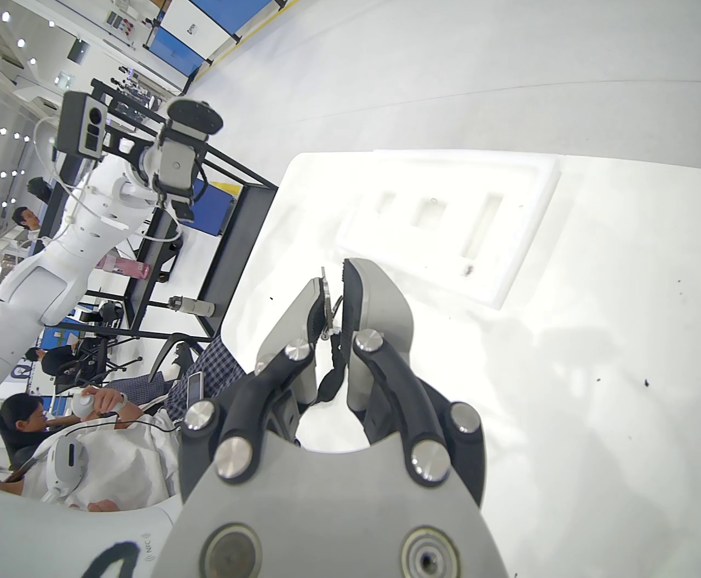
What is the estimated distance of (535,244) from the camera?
0.336 metres

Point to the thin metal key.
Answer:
(327,299)

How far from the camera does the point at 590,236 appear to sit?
30.0cm

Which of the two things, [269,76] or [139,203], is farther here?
[269,76]

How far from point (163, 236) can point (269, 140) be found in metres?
1.555

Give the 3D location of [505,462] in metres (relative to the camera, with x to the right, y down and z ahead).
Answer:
(0.196, 0.221, 0.301)

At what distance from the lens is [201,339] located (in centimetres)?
113.6

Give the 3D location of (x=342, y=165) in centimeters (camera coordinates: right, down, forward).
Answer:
(-0.4, -26.5, 60.4)

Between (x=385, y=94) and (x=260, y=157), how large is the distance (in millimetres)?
1216

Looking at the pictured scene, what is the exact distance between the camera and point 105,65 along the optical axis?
4.014m

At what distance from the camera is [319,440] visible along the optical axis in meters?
0.475

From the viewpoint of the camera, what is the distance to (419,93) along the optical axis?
4.268ft

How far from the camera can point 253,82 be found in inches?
112.10

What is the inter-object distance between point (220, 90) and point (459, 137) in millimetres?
3961

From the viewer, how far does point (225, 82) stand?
3.530 m

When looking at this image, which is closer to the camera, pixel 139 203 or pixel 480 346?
pixel 480 346

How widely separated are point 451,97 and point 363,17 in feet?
4.358

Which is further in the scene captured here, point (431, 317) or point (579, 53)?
point (579, 53)
